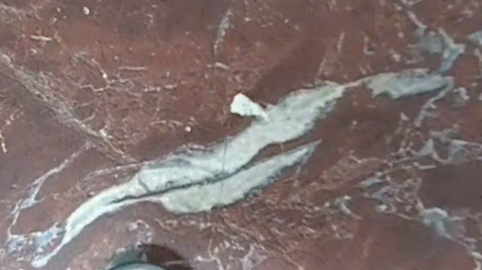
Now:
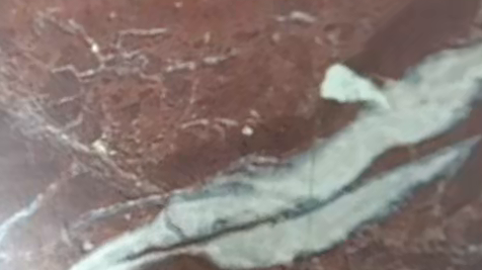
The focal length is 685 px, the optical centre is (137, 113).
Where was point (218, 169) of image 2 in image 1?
[170, 150]
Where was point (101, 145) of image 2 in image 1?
[104, 132]
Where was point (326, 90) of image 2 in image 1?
[233, 108]
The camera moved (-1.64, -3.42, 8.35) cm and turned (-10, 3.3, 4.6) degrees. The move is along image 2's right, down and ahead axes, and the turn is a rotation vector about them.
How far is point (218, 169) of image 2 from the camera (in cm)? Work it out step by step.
In image 1: (170, 150)
Lens distortion: small
Without the rotation = (170, 150) rotated by (10, -3.3, -4.6) degrees = (129, 29)
Shift in y = 29 - 169 = -140 px
Pixels from centre = 29 - 113 = -84 px
Depth = (focal length × move down - pixels from centre × move ahead) / shift = (685 × (-3.42) - (-84) × 8.35) / (-140) = (-2342.7 - (-701.4)) / (-140) = -1641.3 / (-140) = 11.7 cm
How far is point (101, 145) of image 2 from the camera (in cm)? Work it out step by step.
In image 1: (104, 132)
Lens distortion: small
Without the rotation = (104, 132) rotated by (10, -3.3, -4.6) degrees = (61, 16)
Shift in y = 16 - 145 = -129 px
Pixels from centre = 16 - 113 = -97 px
Depth = (focal length × move down - pixels from centre × move ahead) / shift = (685 × (-3.42) - (-97) × 8.35) / (-129) = (-2342.7 - (-809.95)) / (-129) = -1532.75 / (-129) = 11.9 cm
